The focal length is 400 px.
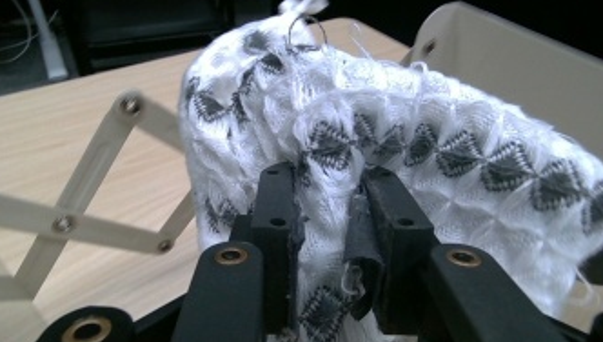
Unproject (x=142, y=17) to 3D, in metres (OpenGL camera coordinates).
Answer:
(-0.438, 0.423, -1.077)

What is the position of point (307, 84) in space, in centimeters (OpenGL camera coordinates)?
(0.2, 2.6, -11.7)

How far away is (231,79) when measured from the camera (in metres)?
0.127

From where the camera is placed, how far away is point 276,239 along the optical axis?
7.7 cm

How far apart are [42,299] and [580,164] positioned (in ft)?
0.959

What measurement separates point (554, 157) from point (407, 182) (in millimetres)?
40

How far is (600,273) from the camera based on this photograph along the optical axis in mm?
168

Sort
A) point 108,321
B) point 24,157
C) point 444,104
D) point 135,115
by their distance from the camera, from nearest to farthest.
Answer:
point 108,321, point 444,104, point 135,115, point 24,157

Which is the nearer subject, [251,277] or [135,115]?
[251,277]

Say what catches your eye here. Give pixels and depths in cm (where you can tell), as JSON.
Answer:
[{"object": "cloth", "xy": [454, 150], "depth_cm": 11.2}, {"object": "scissor bars", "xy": [79, 197]}]

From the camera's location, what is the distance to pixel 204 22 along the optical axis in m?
1.091

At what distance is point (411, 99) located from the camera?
11.4 cm

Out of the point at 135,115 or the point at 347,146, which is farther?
the point at 135,115

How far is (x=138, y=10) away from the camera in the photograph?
111.6 centimetres

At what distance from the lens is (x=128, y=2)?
3.764 ft

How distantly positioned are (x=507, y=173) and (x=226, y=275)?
0.277 feet

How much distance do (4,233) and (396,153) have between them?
0.302 m

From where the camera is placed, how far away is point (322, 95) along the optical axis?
0.113 m
